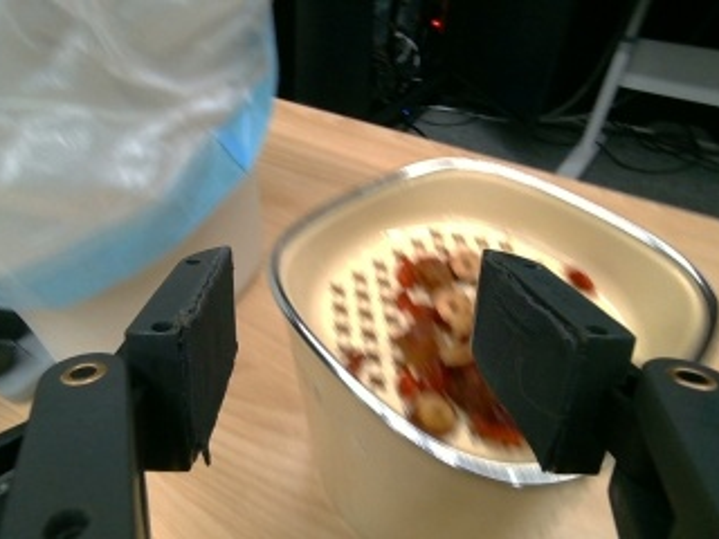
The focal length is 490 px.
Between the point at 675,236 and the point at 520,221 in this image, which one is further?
the point at 675,236

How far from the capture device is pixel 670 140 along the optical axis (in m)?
1.877

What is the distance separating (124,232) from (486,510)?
0.585 ft

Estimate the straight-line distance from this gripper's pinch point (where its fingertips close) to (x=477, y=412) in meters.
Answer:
0.081

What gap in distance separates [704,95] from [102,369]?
1905mm

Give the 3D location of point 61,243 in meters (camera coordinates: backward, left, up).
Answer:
(-0.195, 0.125, 0.011)

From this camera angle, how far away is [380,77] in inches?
74.33

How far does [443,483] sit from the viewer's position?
158mm

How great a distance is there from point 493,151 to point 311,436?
1.662 meters

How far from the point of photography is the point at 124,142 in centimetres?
19.5

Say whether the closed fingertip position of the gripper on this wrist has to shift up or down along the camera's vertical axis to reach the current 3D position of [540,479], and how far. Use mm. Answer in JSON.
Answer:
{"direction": "down", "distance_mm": 49}

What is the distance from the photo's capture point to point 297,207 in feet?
1.431

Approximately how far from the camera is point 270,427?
27.9 centimetres

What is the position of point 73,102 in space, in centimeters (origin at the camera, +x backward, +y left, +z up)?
(-17.8, 11.1, 6.5)

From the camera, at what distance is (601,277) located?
0.222m

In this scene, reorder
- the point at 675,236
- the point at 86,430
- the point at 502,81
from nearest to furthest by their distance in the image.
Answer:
the point at 86,430 → the point at 675,236 → the point at 502,81

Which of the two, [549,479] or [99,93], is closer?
[549,479]

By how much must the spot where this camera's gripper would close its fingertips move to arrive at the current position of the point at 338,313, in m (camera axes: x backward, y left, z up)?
(-0.095, 0.008, -0.012)

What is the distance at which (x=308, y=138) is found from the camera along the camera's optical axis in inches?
20.89

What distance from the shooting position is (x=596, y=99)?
1849 millimetres

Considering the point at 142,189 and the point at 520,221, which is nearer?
the point at 142,189

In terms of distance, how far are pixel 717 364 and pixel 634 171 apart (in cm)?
161.4

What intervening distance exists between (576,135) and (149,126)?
6.290 feet

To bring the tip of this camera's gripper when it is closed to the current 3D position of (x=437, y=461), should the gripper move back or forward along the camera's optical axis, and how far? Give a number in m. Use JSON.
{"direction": "forward", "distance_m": 0.033}

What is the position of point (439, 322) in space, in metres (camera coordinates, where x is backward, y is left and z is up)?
(-0.194, -0.030, -0.020)

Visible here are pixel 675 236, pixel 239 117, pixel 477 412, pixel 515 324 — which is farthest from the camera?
pixel 675 236

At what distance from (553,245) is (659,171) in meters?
1.781
